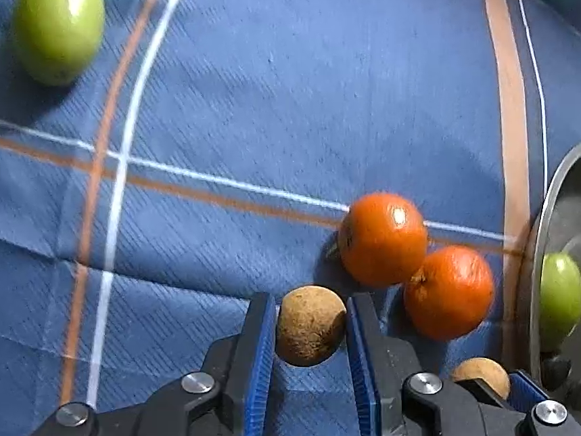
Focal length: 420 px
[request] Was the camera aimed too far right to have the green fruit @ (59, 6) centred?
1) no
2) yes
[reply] 2
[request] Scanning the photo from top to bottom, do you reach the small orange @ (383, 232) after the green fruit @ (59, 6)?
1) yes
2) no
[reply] 1
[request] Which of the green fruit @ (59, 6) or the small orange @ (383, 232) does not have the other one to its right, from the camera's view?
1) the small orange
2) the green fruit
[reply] 1
